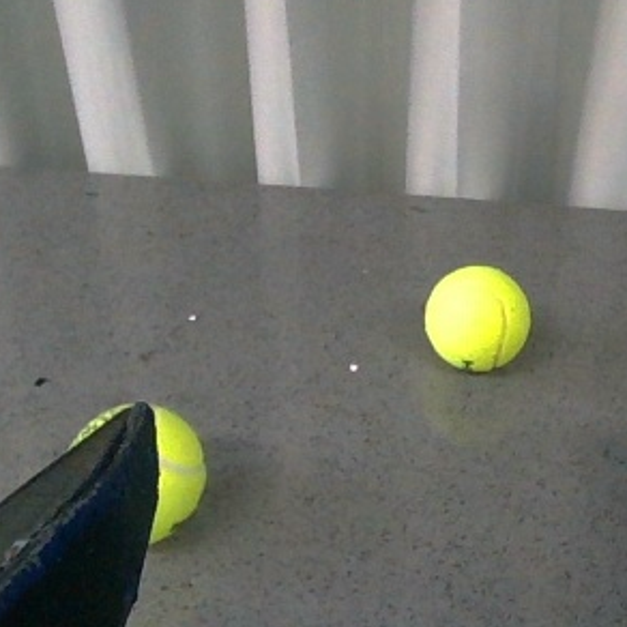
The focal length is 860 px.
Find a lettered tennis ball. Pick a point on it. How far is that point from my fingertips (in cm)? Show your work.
Where the fingertips would meet: pixel (496, 442), depth: about 10.2 cm
Lettered tennis ball: pixel (477, 318), depth: about 52.8 cm
Forward = object depth - fingertip depth = 52.8 - 10.2 = 42.6 cm
Right of the fingertips: about 2.6 cm
Down from the fingertips: about 1.4 cm
Total distance = sqrt(forward^2 + right^2 + down^2) = sqrt(42.6^2 + 2.6^2 + 1.4^2) = 42.7 cm
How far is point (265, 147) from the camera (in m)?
0.756
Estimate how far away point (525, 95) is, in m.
0.725
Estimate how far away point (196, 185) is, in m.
0.775
